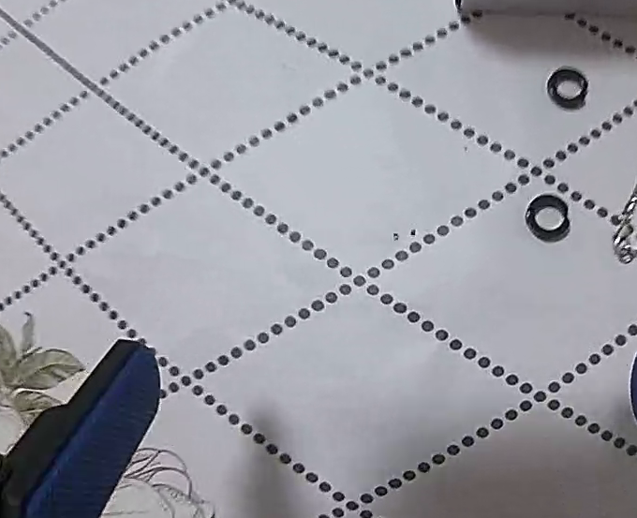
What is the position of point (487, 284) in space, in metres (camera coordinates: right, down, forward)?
(0.049, 0.008, 0.164)

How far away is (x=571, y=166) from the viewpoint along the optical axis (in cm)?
16.4

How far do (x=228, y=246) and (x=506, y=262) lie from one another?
86 mm

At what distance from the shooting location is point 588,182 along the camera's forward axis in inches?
6.38

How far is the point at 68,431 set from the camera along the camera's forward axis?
0.086 m

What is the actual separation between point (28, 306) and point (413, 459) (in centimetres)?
14.3

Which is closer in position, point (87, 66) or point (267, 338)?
point (267, 338)

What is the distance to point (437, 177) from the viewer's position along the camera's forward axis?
0.172 m

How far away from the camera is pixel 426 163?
174 millimetres

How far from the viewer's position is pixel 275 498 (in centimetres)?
16.5

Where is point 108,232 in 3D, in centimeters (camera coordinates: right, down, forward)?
(-7.3, -0.7, 19.1)

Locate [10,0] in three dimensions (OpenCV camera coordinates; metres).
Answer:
(-0.151, -0.115, 0.226)

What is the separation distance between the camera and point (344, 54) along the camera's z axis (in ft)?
0.609

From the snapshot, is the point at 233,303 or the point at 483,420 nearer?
the point at 483,420

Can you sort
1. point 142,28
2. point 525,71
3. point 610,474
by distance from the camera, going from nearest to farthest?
point 610,474 → point 525,71 → point 142,28

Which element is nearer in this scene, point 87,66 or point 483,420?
point 483,420

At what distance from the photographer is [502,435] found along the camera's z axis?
0.155 meters

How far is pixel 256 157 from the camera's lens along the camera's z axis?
18.5 cm

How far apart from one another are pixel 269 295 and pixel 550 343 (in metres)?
0.085

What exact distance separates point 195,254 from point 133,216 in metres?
0.028

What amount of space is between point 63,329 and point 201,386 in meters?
0.057

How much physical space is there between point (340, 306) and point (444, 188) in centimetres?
4.8

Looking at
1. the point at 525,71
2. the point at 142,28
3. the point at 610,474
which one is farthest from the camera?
the point at 142,28
